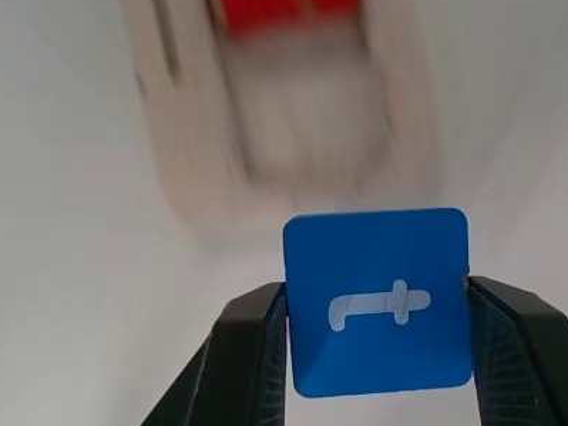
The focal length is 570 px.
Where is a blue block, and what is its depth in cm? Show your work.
Position in the image: (377, 308)
Edge pixels: (374, 212), (384, 393)
Apparent size = sqrt((384 - 374)**2 + (393 - 212)**2) = 181 px
True size ~ 3.1 cm
Distance from the camera = focal length * true size / apparent size = 570 * 3.1 / 181 = 9.8 cm
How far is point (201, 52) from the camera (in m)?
0.121
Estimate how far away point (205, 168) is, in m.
0.124
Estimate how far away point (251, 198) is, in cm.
12.8
